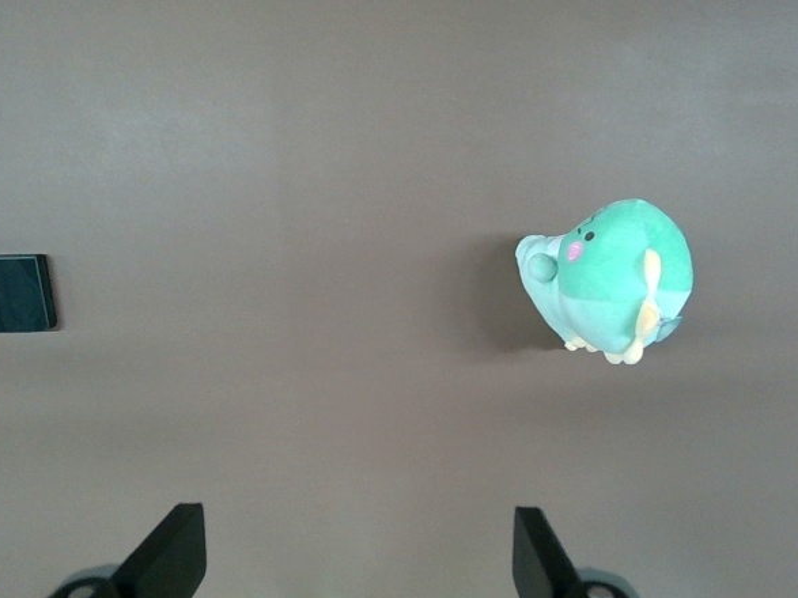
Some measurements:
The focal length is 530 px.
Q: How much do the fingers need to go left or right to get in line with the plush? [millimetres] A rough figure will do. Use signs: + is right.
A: +176
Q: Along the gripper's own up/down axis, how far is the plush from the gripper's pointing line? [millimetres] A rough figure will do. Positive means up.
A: +65
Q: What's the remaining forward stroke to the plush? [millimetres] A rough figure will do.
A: 252
